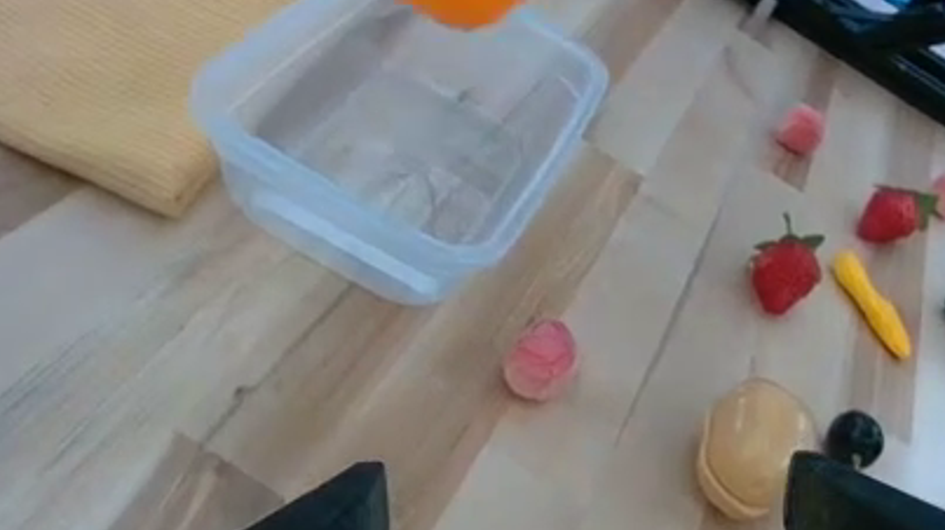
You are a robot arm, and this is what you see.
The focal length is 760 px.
If the fruit near (852,437) gets towed away from the middle of the image, which side goes last, right or left?
=> left
Suppose a sheet of paper hides the photo's left half. Would most of the fruit near (852,437) be hidden?
=> no
